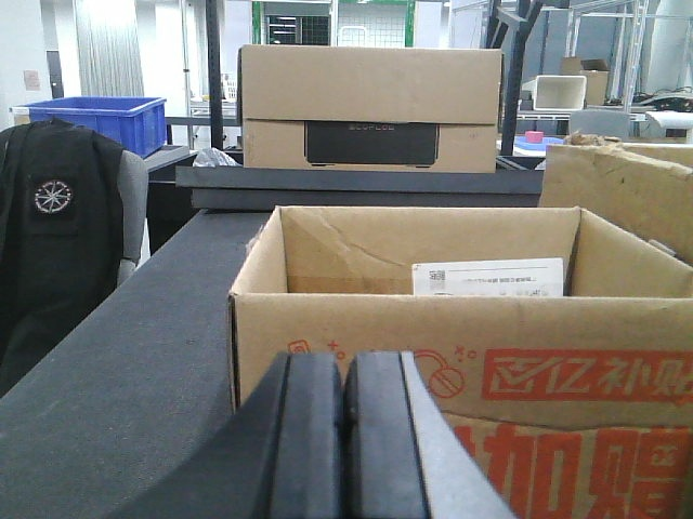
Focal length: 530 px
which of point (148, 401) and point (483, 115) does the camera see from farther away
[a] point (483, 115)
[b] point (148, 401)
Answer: a
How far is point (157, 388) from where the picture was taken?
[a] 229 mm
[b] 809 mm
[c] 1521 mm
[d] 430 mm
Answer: d
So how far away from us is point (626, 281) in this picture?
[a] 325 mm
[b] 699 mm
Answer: a
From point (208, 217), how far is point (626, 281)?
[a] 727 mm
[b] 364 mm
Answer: a
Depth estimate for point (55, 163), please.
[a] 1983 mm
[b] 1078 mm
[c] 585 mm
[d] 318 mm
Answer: b
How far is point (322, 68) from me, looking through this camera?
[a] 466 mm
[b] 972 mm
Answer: b
